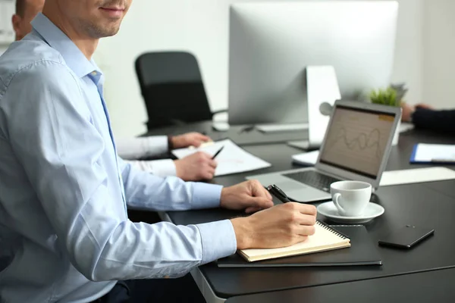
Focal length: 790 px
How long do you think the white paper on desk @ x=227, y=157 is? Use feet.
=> 0.9 ft.
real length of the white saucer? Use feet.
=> 0.5 ft.
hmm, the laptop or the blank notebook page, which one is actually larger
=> The laptop.
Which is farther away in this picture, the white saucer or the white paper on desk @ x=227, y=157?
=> The white paper on desk.
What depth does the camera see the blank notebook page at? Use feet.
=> 5.1 ft.
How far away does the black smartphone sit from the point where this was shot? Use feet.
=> 5.3 ft.
